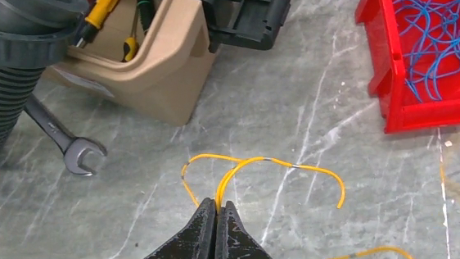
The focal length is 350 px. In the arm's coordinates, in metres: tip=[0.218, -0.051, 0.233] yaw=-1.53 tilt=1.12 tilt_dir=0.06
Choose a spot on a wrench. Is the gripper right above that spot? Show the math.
Wrench: at (76, 146)
Spot straight below the gripper: (239, 232)
Offset right in the image ≈ -0.182 m
Offset up in the image ≈ 0.094 m
Image right, in the arm's axes = (cos(yaw), sin(yaw)) = (cos(-1.53), sin(-1.53)) = (0.041, -0.999)
Image up, in the arm's axes = (-sin(yaw), cos(yaw)) = (0.999, 0.041)
Move = offset right * image right + offset up * image up = -0.182 * (0.041, -0.999) + 0.094 * (0.999, 0.041) = (0.086, 0.186) m
Goal = tip + move = (0.218, -0.051) + (0.086, 0.186) = (0.304, 0.135) m
Length of the move = sqrt(0.086^2 + 0.186^2) = 0.205 m
Lined up (within 0.02 m)? 0.205 >= 0.02, so no
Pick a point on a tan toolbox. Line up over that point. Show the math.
Tan toolbox: at (160, 101)
Spot straight below the gripper: (239, 232)
Offset right in the image ≈ -0.066 m
Offset up in the image ≈ 0.107 m
Image right, in the arm's axes = (cos(yaw), sin(yaw)) = (cos(-1.53), sin(-1.53)) = (0.041, -0.999)
Image up, in the arm's axes = (-sin(yaw), cos(yaw)) = (0.999, 0.041)
Move = offset right * image right + offset up * image up = -0.066 * (0.041, -0.999) + 0.107 * (0.999, 0.041) = (0.104, 0.070) m
Goal = tip + move = (0.218, -0.051) + (0.104, 0.070) = (0.322, 0.019) m
Length of the move = sqrt(0.104^2 + 0.070^2) = 0.125 m
Lined up to begin with (within 0.02 m)? 0.125 >= 0.02, so no
